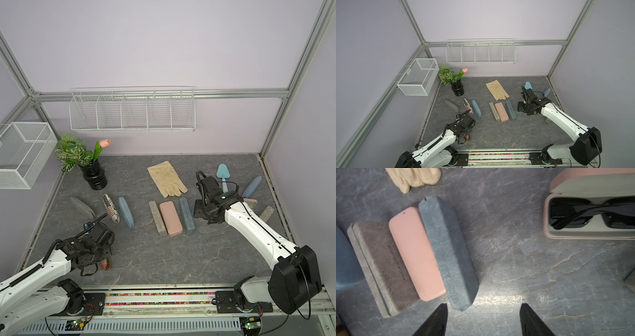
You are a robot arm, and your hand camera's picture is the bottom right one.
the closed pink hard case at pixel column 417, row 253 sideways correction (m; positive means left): 0.122
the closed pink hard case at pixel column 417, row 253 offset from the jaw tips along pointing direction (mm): 120
